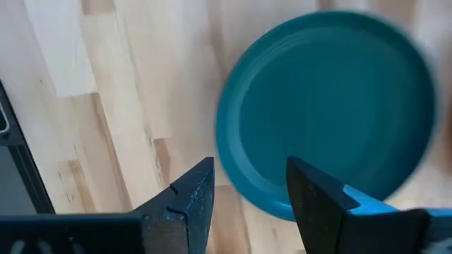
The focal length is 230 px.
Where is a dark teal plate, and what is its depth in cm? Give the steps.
Pixel: (327, 101)
Endpoints: (216, 136), (433, 87)
Size in the image = sqrt((433 - 216)**2 + (136 - 87)**2) = 222 px
Real size ~ 19.3 cm
Depth = focal length * real size / size in the image = 230 * 19.3 / 222 = 20.0 cm
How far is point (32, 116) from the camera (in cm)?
24.0
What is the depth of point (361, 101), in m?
0.216
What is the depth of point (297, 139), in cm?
22.8
